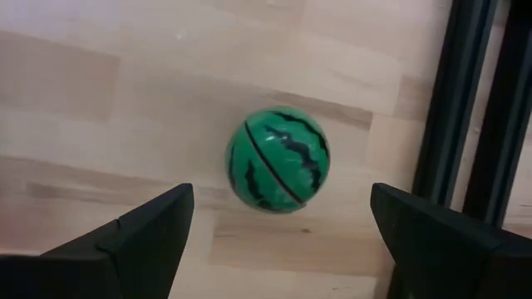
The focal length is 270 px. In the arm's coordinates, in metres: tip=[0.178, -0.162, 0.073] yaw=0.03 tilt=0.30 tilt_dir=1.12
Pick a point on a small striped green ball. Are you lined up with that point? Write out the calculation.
Small striped green ball: pixel (278, 162)
Where the gripper would land: (278, 179)
Gap right in the picture ~ 0.000 m
Gap up in the picture ~ 0.009 m
Picture right, in the arm's axes = (cos(yaw), sin(yaw)) = (cos(0.03), sin(0.03)) = (1.000, 0.030)
Picture up, in the arm's axes = (-sin(yaw), cos(yaw)) = (-0.030, 1.000)
Move = gap right * picture right + gap up * picture up = 0.000 * (1.000, 0.030) + 0.009 * (-0.030, 1.000) = (0.000, 0.009) m
Goal = tip + move = (0.178, -0.162) + (0.000, 0.009) = (0.178, -0.153) m
Length of the move = sqrt(0.000**2 + 0.009**2) = 0.009 m
Lined up (within 0.02 m)? 0.009 < 0.02, so yes
